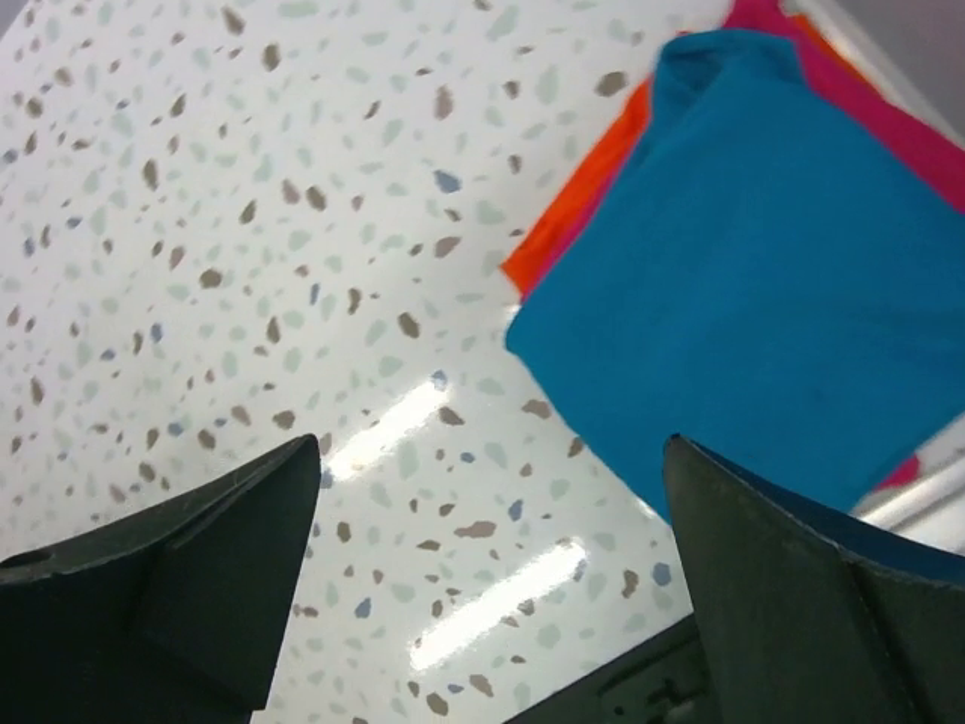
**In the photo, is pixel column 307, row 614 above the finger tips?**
no

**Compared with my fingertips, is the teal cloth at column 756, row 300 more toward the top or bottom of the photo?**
top

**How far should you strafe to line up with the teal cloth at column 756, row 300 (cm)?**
right by 12.9

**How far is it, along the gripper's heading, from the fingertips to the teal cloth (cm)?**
12.9

